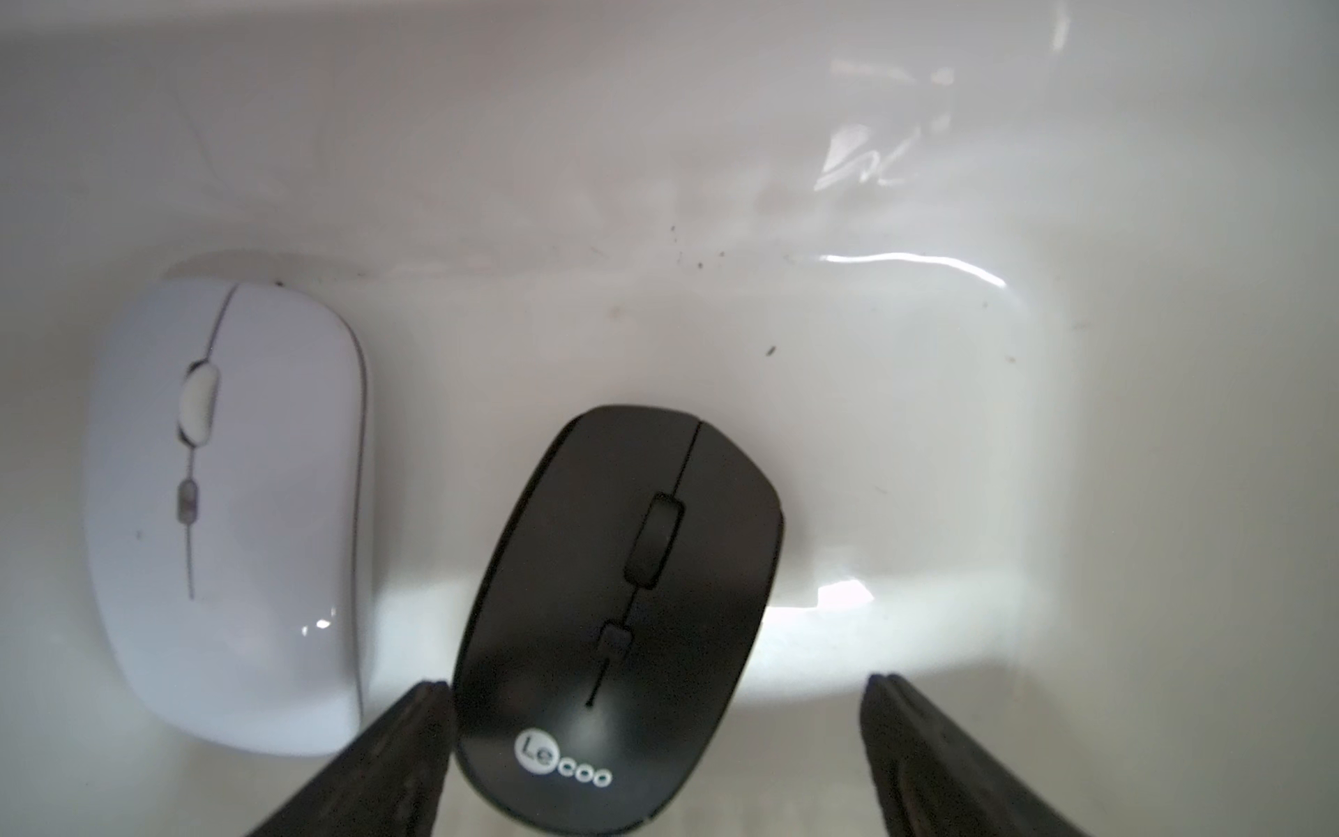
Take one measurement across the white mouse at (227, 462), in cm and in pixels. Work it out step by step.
Actual size ≈ 9.4 cm
Opposite edges: (225, 744), (229, 282)
Apparent size = √((229 - 225)² + (744 - 282)²) = 462 px
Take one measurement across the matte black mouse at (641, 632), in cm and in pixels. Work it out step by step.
Actual size ≈ 5.5 cm
Opposite edges: (487, 569), (740, 674)
Apparent size = √((740 - 487)² + (674 - 569)²) = 274 px
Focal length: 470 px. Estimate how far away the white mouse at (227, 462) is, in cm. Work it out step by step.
Distance from the camera = focal length · actual size / apparent size = 470 · 9.4 / 462 = 9.6 cm
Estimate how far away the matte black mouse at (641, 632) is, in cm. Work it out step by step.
Distance from the camera = focal length · actual size / apparent size = 470 · 5.5 / 274 = 9.4 cm
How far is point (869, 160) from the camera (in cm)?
9.7
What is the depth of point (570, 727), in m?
0.093
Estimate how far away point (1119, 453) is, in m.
0.109
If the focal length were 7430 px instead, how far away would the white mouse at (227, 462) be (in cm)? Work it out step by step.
Distance from the camera = focal length · actual size / apparent size = 7430 · 9.4 / 462 = 151.2 cm
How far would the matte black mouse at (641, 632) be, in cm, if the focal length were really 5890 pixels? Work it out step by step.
Distance from the camera = focal length · actual size / apparent size = 5890 · 5.5 / 274 = 118.2 cm
